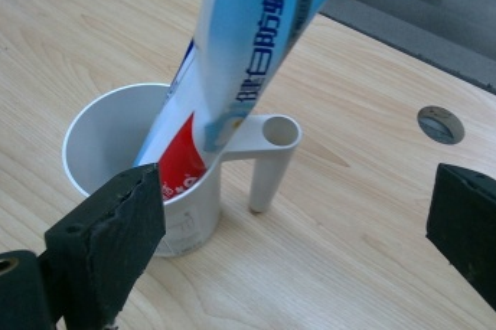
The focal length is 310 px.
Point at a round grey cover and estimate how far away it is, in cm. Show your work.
Pixel: (441, 124)
Edge pixels: (419, 114), (464, 136)
Apparent size = √((464 − 419)² + (136 − 114)²) = 50 px
Physical size ≈ 4.9 cm
Distance from the camera = focal length × physical size / apparent size = 310 × 4.9 / 50 = 30.4 cm
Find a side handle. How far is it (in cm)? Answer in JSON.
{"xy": [271, 139], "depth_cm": 17.3}
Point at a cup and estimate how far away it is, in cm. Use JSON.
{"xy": [192, 221], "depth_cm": 17.1}
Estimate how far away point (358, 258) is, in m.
0.234
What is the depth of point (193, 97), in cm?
12.8
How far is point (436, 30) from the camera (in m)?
1.504
